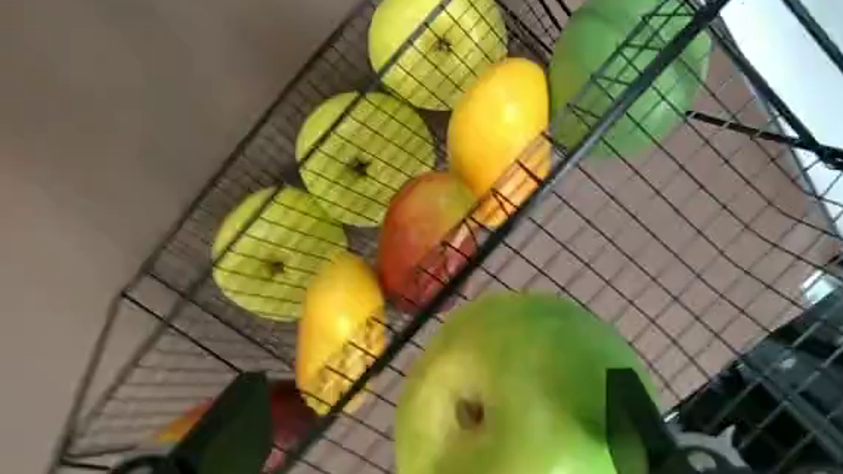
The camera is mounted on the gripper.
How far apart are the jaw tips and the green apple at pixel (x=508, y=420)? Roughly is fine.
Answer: 2cm
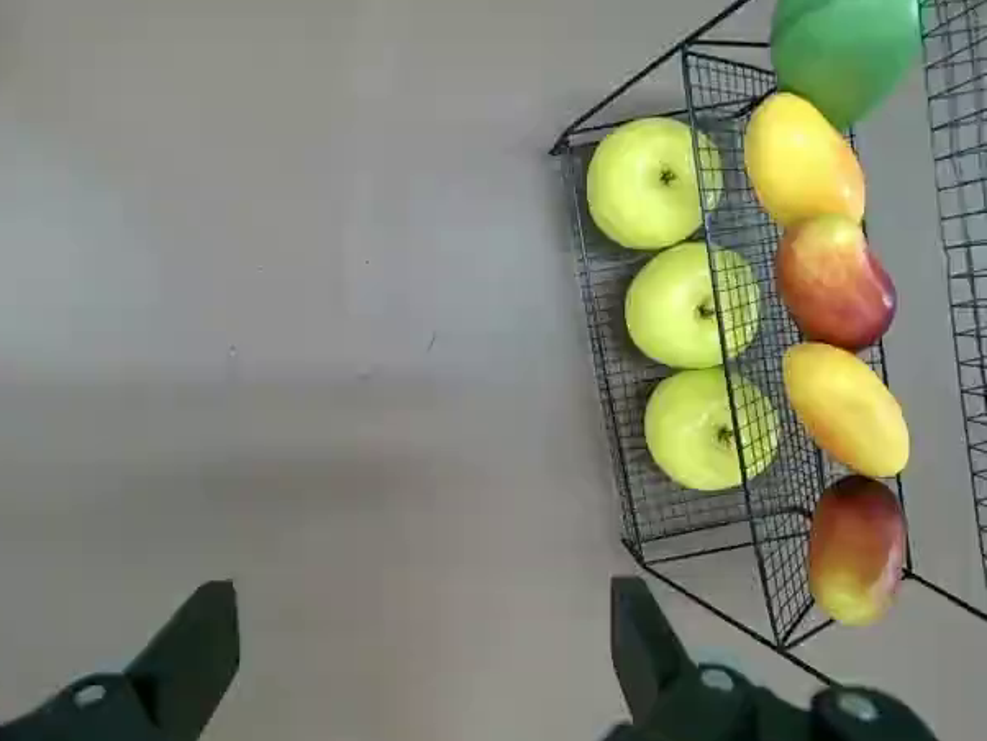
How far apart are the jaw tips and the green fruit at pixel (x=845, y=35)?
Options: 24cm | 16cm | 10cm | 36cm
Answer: 36cm
